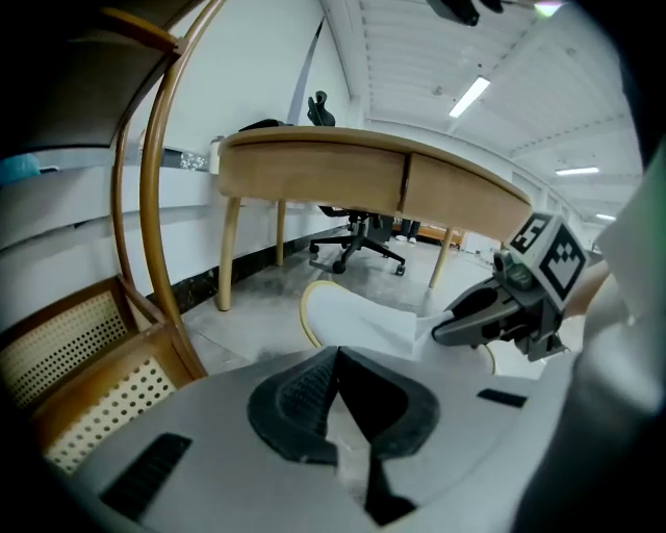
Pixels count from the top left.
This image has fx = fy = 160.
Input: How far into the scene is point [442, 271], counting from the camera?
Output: 116.1 cm.
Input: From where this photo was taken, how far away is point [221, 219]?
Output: 45.1 cm.
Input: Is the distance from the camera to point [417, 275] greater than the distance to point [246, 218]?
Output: Yes.
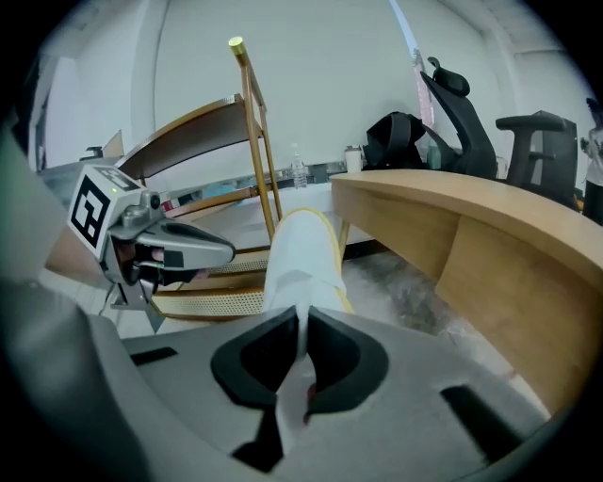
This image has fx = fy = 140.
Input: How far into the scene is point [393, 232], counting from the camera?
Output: 24.7 cm.
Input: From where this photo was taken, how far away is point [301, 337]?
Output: 10.0 cm.
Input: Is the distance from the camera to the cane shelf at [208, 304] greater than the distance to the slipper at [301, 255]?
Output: Yes.
